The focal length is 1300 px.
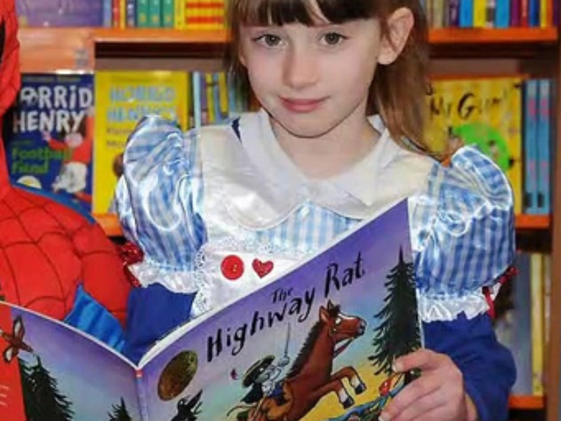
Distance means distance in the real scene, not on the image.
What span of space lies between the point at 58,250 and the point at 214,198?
0.22 meters

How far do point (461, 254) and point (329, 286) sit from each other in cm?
23

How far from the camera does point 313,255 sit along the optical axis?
49.0 inches

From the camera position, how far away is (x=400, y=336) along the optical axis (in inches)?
51.6

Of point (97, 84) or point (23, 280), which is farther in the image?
point (97, 84)

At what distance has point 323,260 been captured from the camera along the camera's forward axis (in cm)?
125

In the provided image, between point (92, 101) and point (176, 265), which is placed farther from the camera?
point (92, 101)

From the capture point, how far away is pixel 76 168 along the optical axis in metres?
2.34

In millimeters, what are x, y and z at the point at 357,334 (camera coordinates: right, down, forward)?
(76, 122, 1283)

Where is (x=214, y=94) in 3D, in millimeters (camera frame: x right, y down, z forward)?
(-123, -218, 2434)

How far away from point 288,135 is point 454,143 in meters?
0.23

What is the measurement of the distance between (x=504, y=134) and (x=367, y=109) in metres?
0.97

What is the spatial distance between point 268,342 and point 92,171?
1188 millimetres

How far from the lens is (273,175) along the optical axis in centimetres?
146

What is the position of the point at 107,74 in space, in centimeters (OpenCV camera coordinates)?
(-32, -25, 242)

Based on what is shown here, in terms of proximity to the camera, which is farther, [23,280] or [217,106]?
[217,106]

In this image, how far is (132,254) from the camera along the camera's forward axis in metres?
1.47

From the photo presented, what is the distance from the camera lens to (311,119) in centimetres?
141

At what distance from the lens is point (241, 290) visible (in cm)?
141

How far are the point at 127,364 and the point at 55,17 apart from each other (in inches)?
50.1

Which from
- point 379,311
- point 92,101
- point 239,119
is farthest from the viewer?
point 92,101

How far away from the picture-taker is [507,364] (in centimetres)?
145

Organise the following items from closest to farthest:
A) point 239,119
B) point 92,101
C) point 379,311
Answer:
point 379,311
point 239,119
point 92,101
